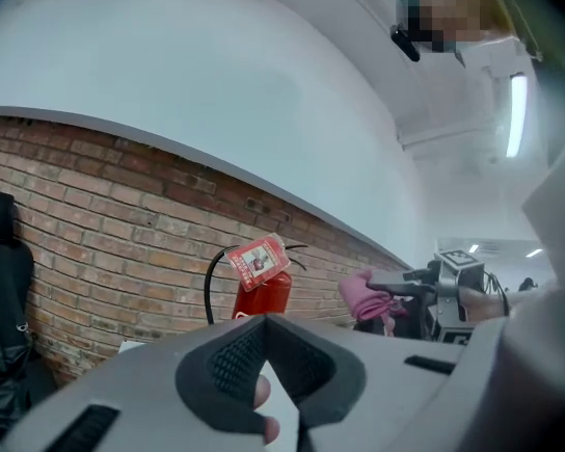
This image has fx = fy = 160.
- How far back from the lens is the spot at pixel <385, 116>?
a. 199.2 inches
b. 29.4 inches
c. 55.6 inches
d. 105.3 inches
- c.
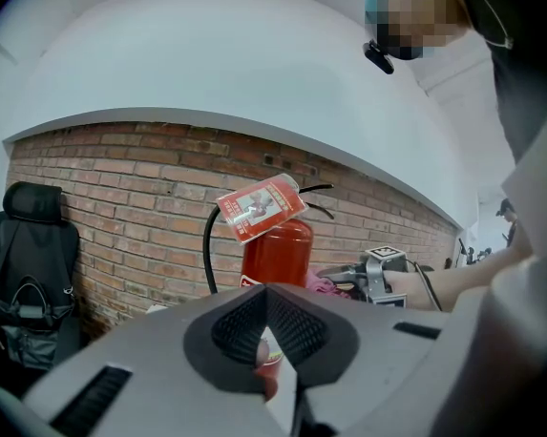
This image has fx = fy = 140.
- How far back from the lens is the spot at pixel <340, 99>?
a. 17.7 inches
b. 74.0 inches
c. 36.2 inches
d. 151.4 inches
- a.
